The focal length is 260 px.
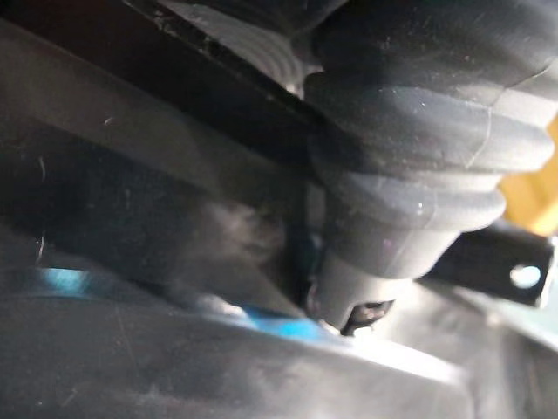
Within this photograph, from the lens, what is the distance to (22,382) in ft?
0.275

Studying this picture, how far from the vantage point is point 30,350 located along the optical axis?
0.280 ft

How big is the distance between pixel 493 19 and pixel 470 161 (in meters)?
0.025

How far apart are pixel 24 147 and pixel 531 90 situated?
0.439 ft

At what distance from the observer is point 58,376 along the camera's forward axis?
88mm

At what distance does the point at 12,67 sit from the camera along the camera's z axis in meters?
0.077

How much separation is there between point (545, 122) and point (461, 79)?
0.026 m

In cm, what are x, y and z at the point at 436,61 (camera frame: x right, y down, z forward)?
(2.9, -3.0, 5.1)

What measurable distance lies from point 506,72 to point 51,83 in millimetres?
119

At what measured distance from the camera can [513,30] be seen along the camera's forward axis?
0.043 m

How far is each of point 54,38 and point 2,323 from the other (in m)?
0.090

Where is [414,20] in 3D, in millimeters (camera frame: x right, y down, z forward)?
(24, -36, 49)

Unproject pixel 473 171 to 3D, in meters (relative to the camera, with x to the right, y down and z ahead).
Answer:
(0.042, -0.010, 0.059)

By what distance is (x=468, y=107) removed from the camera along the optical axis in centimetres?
5.5

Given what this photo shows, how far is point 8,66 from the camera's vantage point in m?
0.077

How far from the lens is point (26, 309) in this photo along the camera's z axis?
0.086m

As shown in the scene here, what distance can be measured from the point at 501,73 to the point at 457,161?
1.7 cm

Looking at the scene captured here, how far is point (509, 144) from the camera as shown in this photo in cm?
5.7
